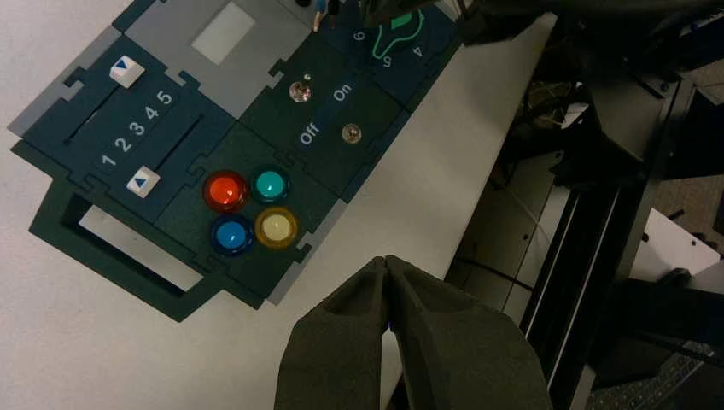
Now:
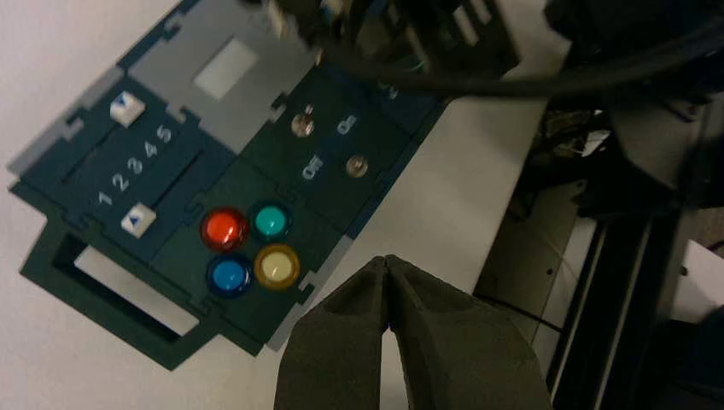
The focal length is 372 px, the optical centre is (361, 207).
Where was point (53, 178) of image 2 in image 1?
[55, 139]
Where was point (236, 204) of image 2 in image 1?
[237, 168]
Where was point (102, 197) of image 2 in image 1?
[105, 159]
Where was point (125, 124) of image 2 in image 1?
[126, 84]
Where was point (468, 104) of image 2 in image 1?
[458, 75]
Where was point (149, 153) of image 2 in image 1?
[150, 116]
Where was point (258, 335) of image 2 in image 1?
[259, 290]
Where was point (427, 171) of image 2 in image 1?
[415, 139]
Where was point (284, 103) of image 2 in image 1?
[282, 70]
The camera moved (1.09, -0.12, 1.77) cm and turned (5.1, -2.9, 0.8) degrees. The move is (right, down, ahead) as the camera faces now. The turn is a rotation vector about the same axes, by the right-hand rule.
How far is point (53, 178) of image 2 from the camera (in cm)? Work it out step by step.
Same point in image 1: (55, 139)
Lens distortion: small
Corrected for the turn = (55, 139) rotated by (-5.1, 2.9, -0.8) degrees = (88, 179)
Disparity in x = 88 − 53 = 35 px
Pixels from centre = 88 − 361 = -273 px
Depth = (focal length × move right − pixels from centre × move ahead) / disparity = (372 × 1.09 − (-273) × 1.77) / 35 = (405.48 − (-483.21)) / 35 = 888.69 / 35 = 25.4 cm
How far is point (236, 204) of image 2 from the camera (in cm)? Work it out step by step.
Same point in image 1: (237, 168)
Lens distortion: small
Corrected for the turn = (237, 168) rotated by (-5.1, 2.9, -0.8) degrees = (258, 203)
Disparity in x = 258 − 236 = 22 px
Pixels from centre = 258 − 361 = -103 px
Depth = (focal length × move right − pixels from centre × move ahead) / disparity = (372 × 1.09 − (-103) × 1.77) / 22 = (405.48 − (-182.31)) / 22 = 587.79 / 22 = 26.7 cm
